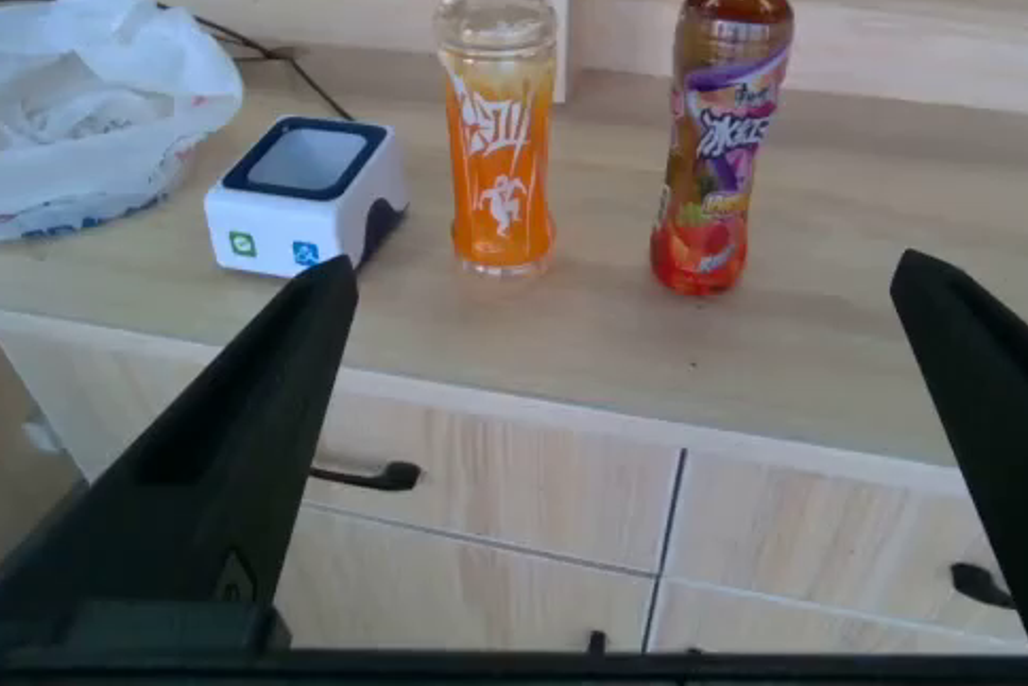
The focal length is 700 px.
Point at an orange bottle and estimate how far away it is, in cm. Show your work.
Position in the image: (495, 113)
Edge pixels: (447, 98), (553, 98)
Size in pixels = 553 - 447 = 106 px
Physical size ≈ 6.0 cm
Distance = focal length · physical size / size in pixels = 700 · 6.0 / 106 = 39.6 cm
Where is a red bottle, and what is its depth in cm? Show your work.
Position in the image: (721, 124)
Edge pixels: (673, 102), (772, 114)
Size in pixels = √((772 - 673)² + (114 - 102)²) = 100 px
Physical size ≈ 5.4 cm
Distance = focal length · physical size / size in pixels = 700 · 5.4 / 100 = 37.8 cm
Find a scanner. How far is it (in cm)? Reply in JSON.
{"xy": [304, 190], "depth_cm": 44.1}
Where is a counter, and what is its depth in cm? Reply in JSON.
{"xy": [837, 330], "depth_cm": 43.9}
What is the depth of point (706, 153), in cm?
39.6
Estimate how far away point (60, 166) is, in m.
0.492
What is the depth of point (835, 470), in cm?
37.5
